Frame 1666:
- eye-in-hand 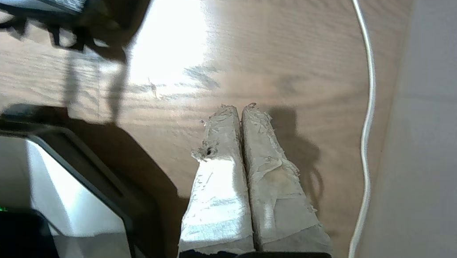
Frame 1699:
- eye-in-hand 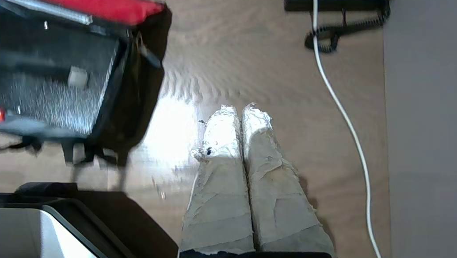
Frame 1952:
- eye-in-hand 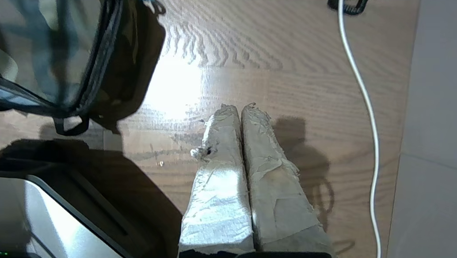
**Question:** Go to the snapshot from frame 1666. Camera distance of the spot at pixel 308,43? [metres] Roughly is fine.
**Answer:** 0.56 m

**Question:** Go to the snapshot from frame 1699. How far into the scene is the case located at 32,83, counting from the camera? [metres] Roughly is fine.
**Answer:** 0.45 m

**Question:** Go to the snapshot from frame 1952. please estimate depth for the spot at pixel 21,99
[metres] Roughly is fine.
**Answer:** 0.39 m

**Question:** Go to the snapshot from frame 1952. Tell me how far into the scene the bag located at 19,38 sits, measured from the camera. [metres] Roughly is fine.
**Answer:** 0.37 m

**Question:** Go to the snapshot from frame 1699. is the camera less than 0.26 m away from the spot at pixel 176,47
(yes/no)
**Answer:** no

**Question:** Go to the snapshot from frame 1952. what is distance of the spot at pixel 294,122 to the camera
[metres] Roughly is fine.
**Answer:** 0.56 m

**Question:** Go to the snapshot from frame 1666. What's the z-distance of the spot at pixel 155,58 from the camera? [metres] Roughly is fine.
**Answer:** 0.56 m

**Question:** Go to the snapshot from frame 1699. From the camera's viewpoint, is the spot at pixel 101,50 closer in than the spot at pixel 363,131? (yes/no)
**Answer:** yes

